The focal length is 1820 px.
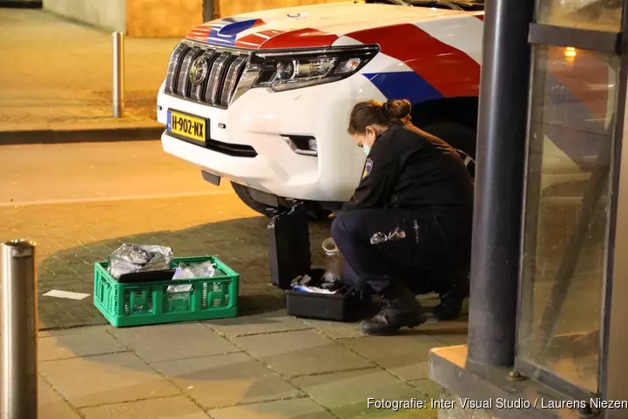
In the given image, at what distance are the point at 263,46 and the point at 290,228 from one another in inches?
52.5

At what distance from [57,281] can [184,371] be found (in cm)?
242

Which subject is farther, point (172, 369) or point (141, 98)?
point (141, 98)

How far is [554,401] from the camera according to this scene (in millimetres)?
6244

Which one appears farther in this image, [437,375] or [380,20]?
[380,20]

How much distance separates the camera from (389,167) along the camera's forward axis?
29.7ft

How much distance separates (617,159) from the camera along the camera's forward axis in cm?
590

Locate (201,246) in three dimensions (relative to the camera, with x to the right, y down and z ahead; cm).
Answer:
(-73, 24, 1186)

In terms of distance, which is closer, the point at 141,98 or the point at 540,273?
the point at 540,273

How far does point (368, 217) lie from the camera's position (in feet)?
29.7

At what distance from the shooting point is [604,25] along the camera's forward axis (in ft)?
19.7

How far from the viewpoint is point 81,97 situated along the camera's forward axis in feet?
72.4

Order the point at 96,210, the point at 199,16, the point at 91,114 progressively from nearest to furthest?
the point at 96,210 → the point at 91,114 → the point at 199,16

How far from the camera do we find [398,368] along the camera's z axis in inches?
329

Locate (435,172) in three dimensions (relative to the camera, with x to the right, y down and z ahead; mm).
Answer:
(610, -183, 9101)

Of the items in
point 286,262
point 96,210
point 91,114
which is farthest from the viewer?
point 91,114

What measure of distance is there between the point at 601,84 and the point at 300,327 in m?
3.49

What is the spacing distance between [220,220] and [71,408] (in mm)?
5756

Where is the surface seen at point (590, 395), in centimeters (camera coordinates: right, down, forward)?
(94, 63, 617)

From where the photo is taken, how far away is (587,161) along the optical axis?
622 cm

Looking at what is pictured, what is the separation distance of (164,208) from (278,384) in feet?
19.1

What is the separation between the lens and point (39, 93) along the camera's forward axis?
72.7 ft

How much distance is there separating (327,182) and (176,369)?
2.50 meters
